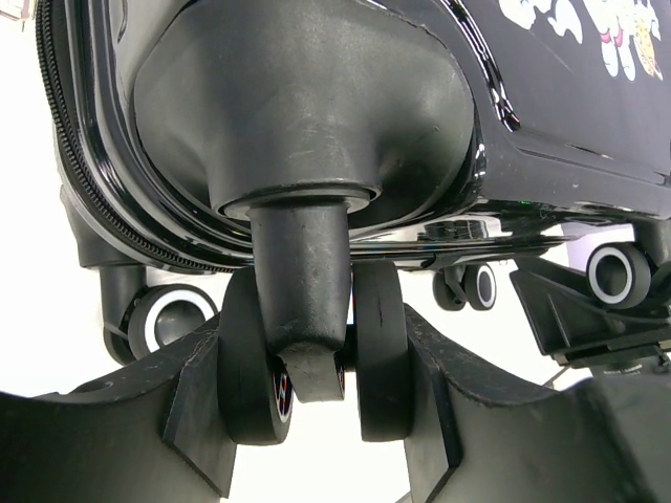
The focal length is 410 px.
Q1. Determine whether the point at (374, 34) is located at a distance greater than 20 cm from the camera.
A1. no

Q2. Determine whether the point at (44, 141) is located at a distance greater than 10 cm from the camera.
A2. yes

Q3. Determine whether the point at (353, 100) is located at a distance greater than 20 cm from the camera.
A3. no

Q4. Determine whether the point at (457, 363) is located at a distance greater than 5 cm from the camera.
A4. yes

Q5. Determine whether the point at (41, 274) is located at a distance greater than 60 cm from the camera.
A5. no

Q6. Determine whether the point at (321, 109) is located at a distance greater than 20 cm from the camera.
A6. no

